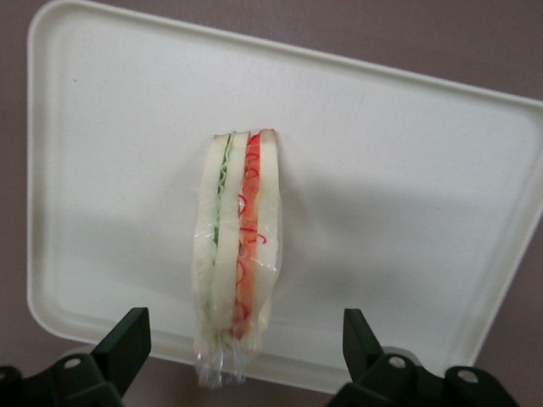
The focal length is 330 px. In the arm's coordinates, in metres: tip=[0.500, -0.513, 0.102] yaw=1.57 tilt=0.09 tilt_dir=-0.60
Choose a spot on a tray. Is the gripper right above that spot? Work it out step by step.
Tray: at (408, 170)
Going straight down, the gripper lands at: (251, 301)
Gap right in the image ≈ 0.107 m
Gap up in the image ≈ 0.058 m
Image right, in the arm's axes = (cos(yaw), sin(yaw)) = (cos(1.57), sin(1.57)) = (0.001, 1.000)
Image up, in the arm's axes = (-sin(yaw), cos(yaw)) = (-1.000, 0.001)
Move = gap right × image right + gap up × image up = 0.107 × (0.001, 1.000) + 0.058 × (-1.000, 0.001) = (-0.058, 0.107) m
New position = tip + move = (0.500, -0.513) + (-0.058, 0.107) = (0.442, -0.406) m
Length of the move = √((-0.058)² + 0.107²) = 0.122 m
Lined up (within 0.02 m)? 0.122 ≥ 0.02, so no
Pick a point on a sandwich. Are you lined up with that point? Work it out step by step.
Sandwich: at (237, 259)
Going straight down, the gripper lands at: (251, 301)
Gap right in the image ≈ -0.007 m
Gap up in the image ≈ 0.022 m
Image right, in the arm's axes = (cos(yaw), sin(yaw)) = (cos(1.57), sin(1.57)) = (0.001, 1.000)
Image up, in the arm's axes = (-sin(yaw), cos(yaw)) = (-1.000, 0.001)
Move = gap right × image right + gap up × image up = -0.007 × (0.001, 1.000) + 0.022 × (-1.000, 0.001) = (-0.022, -0.007) m
New position = tip + move = (0.500, -0.513) + (-0.022, -0.007) = (0.478, -0.520) m
Length of the move = √((-0.022)² + (-0.007)²) = 0.023 m
Lined up (within 0.02 m)? 0.023 ≥ 0.02, so no
